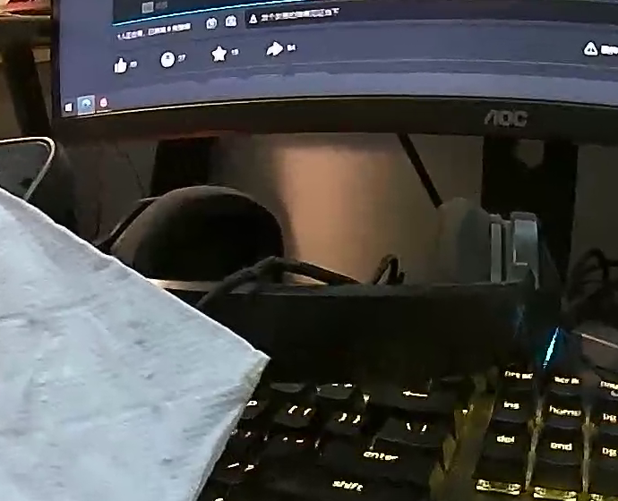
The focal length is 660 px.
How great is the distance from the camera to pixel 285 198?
0.560 metres

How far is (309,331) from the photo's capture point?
0.203 meters

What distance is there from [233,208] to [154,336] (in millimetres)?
241

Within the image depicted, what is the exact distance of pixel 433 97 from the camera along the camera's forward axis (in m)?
0.348

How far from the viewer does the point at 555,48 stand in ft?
1.032

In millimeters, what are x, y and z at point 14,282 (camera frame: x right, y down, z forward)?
(-56, 4, 118)

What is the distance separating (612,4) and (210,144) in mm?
332

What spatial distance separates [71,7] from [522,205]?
334 mm

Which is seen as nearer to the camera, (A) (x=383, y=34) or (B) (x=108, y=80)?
(A) (x=383, y=34)

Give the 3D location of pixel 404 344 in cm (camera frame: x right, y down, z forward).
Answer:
(3.2, 3.1, 21.9)

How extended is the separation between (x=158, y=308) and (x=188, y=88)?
0.309 m

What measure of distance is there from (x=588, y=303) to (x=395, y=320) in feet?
0.783

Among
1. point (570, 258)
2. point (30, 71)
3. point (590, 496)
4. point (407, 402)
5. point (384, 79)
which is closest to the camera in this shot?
point (590, 496)

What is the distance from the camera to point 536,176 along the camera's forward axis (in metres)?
0.422

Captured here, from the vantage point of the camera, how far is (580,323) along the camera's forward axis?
1.237 feet

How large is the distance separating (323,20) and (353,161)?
0.595 ft

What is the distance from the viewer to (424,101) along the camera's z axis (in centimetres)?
35.0

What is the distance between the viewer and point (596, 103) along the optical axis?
31.0cm

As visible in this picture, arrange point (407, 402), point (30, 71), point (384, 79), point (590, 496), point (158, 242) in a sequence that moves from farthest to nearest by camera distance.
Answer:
point (30, 71) > point (384, 79) > point (158, 242) > point (407, 402) > point (590, 496)

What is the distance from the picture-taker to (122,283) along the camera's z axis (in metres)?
0.118

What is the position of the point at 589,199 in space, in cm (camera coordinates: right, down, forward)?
(18.4, -3.8, 41.9)

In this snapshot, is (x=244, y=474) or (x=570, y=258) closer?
(x=244, y=474)

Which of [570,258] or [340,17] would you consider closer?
[340,17]
